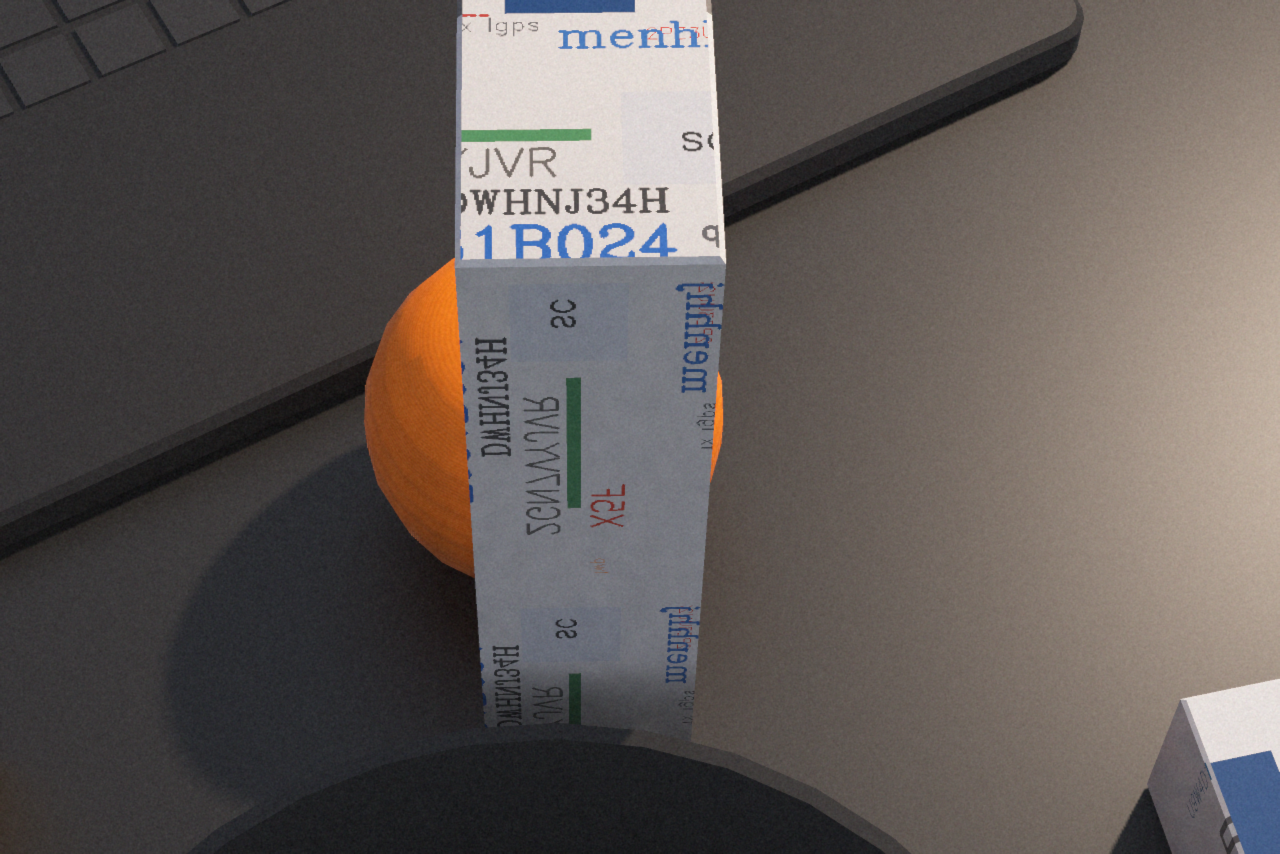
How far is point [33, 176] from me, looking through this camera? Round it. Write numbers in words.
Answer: Twenty-four inches
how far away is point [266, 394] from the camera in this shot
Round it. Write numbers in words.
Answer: Twenty-three inches
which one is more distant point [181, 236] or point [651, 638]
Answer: Point [181, 236]
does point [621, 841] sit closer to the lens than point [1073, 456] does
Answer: Yes
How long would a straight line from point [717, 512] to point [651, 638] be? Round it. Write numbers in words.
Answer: Five inches
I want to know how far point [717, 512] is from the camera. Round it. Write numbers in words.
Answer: Twenty-three inches
